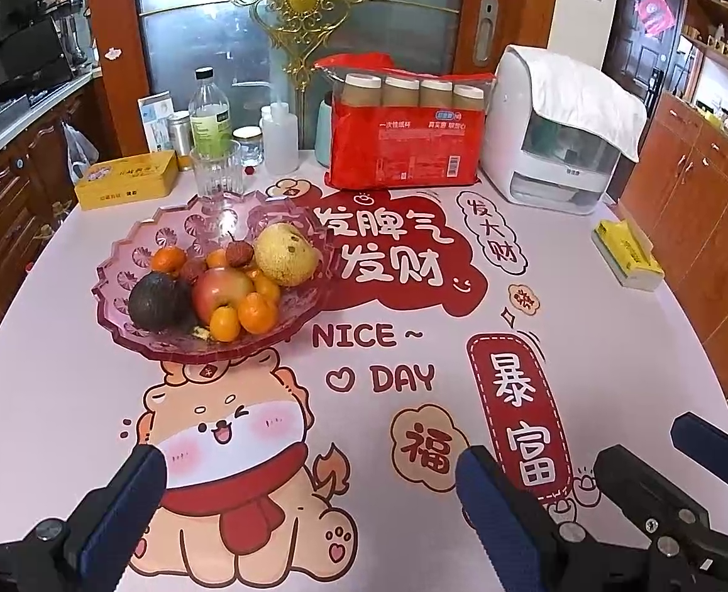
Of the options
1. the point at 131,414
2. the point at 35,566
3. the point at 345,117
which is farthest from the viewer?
the point at 345,117

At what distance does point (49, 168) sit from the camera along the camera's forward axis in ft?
4.110

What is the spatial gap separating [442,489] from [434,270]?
0.294 m

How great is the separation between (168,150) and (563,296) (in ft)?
2.366

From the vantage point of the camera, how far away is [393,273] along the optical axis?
0.510 meters

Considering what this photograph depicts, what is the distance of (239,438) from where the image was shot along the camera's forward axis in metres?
0.329

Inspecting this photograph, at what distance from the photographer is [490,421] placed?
376 mm

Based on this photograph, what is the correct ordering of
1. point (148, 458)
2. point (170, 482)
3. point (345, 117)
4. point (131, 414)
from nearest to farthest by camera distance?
point (148, 458), point (170, 482), point (131, 414), point (345, 117)

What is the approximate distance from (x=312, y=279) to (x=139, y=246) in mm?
226

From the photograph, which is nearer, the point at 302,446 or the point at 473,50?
the point at 302,446

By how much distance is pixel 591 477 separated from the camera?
33.8 centimetres

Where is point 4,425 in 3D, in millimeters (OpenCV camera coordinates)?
(-405, 135, 278)

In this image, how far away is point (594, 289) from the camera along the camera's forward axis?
1.830ft

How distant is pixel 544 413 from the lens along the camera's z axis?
0.389 metres

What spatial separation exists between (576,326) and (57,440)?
660 mm

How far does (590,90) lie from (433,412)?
60.2 centimetres

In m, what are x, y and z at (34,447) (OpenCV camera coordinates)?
(-0.344, 0.151, 0.273)

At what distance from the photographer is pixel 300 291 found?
1.382 feet

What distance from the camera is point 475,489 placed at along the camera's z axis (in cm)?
9.8

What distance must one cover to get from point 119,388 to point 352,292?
29.7 centimetres

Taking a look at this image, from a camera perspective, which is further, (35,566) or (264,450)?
(264,450)

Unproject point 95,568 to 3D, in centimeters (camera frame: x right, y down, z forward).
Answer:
(-5.6, 5.7, 5.2)

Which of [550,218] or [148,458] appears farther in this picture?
[550,218]
